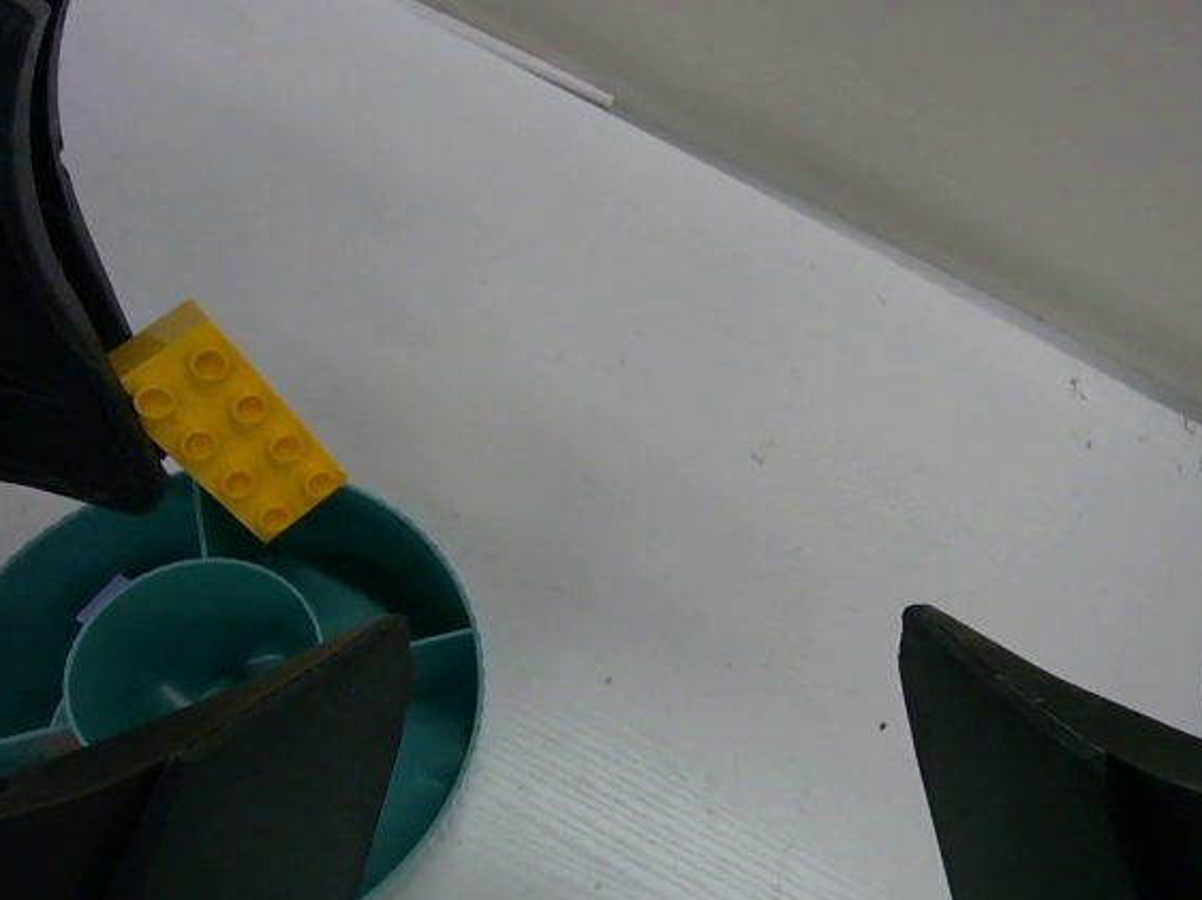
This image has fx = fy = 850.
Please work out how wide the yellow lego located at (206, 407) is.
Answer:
Looks like 3.0 cm.
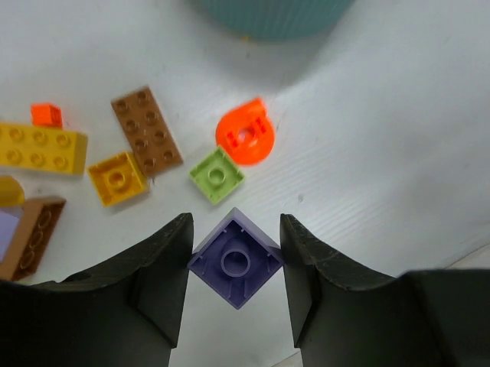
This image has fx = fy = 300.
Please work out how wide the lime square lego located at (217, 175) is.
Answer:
Looks like 3.1 cm.
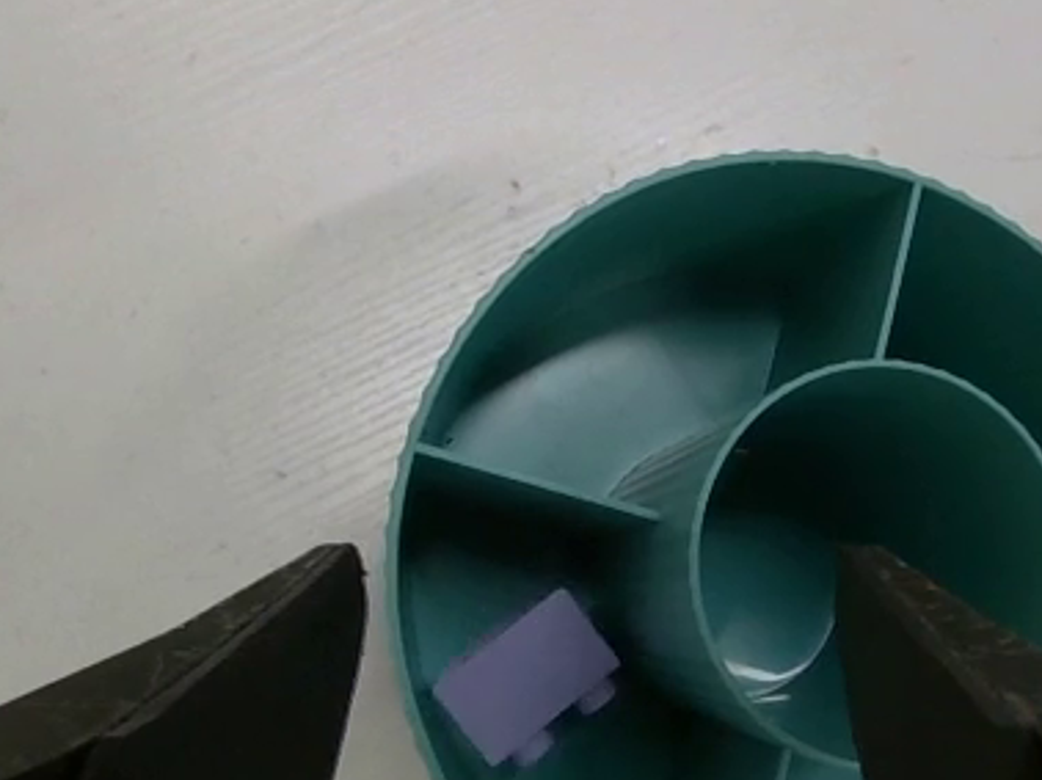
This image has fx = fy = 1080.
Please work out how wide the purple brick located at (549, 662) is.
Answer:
Looks like 2.0 cm.
